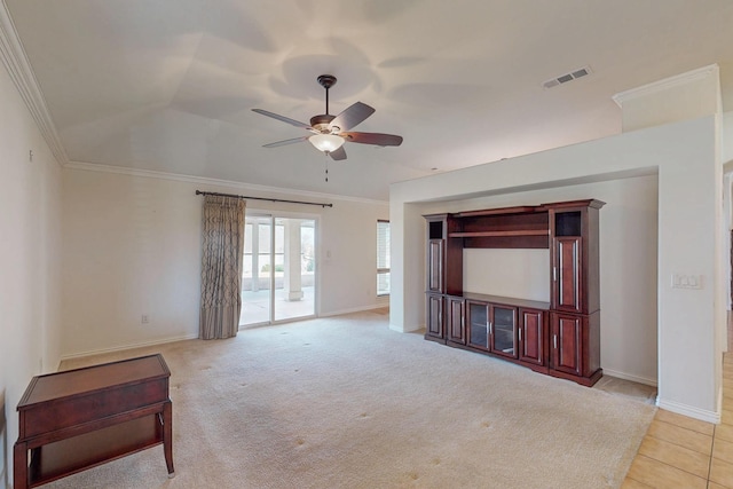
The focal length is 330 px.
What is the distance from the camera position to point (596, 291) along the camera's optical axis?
11.9 ft

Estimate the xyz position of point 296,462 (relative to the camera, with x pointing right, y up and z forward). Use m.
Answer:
(-0.47, -1.46, 2.21)

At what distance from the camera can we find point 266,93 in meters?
3.16

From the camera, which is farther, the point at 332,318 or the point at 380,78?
the point at 332,318

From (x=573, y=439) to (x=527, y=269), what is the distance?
2.34 meters

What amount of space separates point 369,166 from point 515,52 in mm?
3437

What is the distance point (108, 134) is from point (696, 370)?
20.2 feet

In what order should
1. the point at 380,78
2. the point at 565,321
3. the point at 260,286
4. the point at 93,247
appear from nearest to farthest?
the point at 380,78 < the point at 565,321 < the point at 93,247 < the point at 260,286

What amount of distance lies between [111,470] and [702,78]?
5.66 meters

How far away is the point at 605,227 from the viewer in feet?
12.1

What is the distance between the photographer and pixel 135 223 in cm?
470

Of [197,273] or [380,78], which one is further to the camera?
[197,273]

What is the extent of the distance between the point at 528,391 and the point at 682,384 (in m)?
1.19

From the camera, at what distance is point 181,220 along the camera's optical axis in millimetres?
5070

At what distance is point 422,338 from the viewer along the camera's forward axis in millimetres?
5090

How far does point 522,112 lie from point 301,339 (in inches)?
167

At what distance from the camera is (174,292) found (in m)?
5.01

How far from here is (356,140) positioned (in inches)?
109

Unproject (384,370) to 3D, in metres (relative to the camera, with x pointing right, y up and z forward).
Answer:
(0.21, -1.46, 3.82)

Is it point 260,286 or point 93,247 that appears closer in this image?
point 93,247

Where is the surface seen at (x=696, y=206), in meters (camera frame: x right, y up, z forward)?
(2.73, 0.31, 2.73)

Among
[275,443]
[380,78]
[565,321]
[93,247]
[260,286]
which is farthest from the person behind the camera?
[260,286]

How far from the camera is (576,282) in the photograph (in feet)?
11.6
